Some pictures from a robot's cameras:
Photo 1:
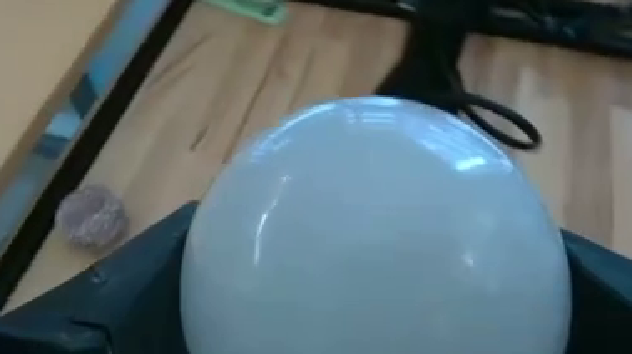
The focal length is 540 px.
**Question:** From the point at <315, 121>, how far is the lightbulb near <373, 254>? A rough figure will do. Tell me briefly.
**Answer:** Approximately 2 centimeters.

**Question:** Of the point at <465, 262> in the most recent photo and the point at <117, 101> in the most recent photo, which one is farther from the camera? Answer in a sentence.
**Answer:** The point at <117, 101> in the most recent photo is the more distant one.

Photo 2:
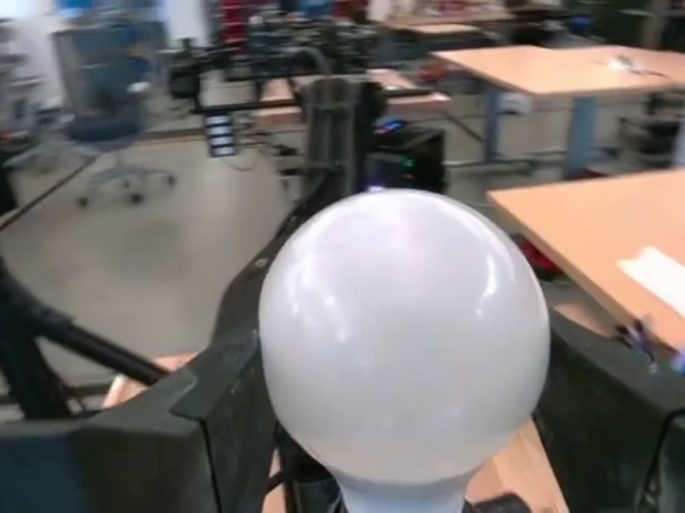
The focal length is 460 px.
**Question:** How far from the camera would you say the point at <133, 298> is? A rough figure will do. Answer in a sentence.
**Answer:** It's about 191 centimeters away.

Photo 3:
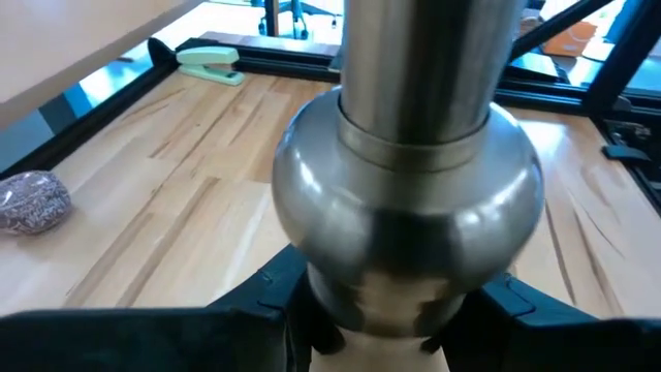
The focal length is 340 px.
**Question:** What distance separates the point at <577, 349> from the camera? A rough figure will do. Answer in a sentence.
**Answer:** The camera is 4 centimeters from the point at <577, 349>.

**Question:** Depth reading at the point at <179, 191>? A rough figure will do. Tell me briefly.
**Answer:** Depth: 40 centimeters.

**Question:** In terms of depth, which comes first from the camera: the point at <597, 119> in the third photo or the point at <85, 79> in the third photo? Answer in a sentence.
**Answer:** The point at <85, 79> in the third photo is closest.

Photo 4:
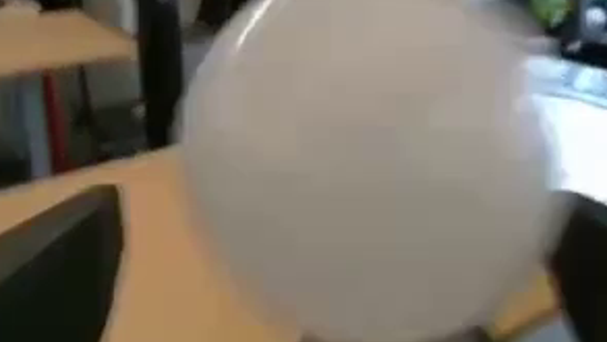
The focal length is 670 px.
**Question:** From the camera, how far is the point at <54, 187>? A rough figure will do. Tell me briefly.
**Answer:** Maybe 112 centimeters.

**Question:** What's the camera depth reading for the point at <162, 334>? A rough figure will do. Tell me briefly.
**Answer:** About 77 centimeters from the camera.

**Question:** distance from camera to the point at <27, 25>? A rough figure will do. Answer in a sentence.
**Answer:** The depth is 234 centimeters.

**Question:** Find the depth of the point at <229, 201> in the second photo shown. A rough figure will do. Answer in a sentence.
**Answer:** I'd estimate 261 centimeters.

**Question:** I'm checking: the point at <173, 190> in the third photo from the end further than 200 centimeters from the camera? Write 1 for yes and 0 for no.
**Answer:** 1

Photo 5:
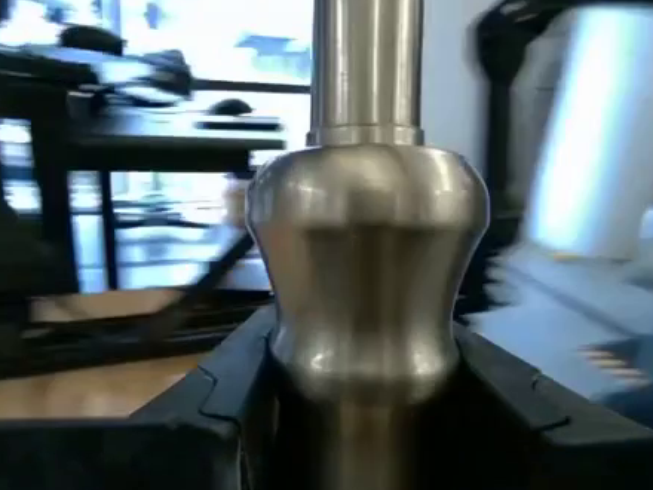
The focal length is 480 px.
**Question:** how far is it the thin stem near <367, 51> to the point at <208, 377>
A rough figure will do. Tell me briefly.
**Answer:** 5 centimeters

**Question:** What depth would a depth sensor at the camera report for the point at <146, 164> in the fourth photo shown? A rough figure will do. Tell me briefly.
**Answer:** Maybe 119 centimeters.

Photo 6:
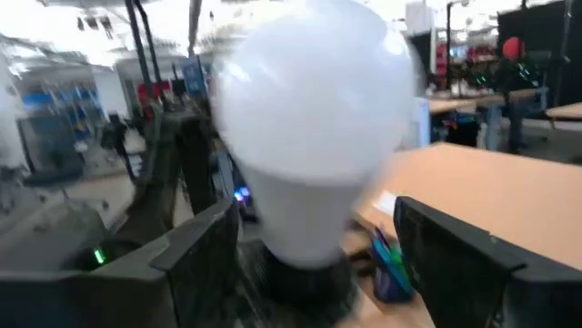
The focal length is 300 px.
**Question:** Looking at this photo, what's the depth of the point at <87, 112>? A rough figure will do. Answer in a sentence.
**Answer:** I'd say 375 centimeters.

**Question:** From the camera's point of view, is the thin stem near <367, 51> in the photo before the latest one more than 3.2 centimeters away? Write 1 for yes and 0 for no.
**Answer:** 1

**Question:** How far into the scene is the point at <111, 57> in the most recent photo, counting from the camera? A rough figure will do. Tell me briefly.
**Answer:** 396 centimeters or so.

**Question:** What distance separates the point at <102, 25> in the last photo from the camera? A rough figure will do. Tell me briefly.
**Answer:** Maybe 385 centimeters.

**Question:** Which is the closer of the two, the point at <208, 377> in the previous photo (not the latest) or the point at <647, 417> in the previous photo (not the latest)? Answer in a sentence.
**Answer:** That's the point at <208, 377> in the previous photo (not the latest).

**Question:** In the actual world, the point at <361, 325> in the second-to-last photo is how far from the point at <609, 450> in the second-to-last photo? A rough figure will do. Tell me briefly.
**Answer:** Approximately 3 centimeters.

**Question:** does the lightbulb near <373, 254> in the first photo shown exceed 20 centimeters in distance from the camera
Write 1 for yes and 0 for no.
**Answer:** 0

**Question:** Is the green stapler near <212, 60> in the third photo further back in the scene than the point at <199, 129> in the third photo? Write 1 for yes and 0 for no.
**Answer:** 1

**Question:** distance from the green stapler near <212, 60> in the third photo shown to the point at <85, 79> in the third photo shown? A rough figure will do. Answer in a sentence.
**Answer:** It's about 20 centimeters.

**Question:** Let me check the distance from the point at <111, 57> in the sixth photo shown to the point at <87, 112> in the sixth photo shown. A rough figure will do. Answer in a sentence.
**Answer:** The distance is about 82 centimeters.

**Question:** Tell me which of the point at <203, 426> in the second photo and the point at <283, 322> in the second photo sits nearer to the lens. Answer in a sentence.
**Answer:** I'd say the point at <203, 426> in the second photo.

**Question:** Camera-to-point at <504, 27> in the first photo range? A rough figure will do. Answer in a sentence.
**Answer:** The camera is 58 centimeters from the point at <504, 27> in the first photo.

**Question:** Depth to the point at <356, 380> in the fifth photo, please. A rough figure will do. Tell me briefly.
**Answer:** 7 centimeters from the camera.

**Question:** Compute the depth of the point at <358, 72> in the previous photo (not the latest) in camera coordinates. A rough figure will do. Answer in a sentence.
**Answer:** It's roughly 7 centimeters from the lens.

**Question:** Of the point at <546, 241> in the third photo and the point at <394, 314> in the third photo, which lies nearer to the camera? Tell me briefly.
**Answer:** the point at <394, 314> in the third photo

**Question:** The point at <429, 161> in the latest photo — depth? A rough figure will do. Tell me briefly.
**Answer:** Maybe 111 centimeters.

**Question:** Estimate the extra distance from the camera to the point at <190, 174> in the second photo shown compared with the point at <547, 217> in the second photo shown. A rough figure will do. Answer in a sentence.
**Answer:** The point at <190, 174> in the second photo shown is farther by 225 centimeters.

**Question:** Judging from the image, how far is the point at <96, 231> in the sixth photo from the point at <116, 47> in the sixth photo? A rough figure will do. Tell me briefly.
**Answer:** Somewhere around 464 centimeters.

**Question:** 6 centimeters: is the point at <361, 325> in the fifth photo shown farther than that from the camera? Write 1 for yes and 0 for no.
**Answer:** 1

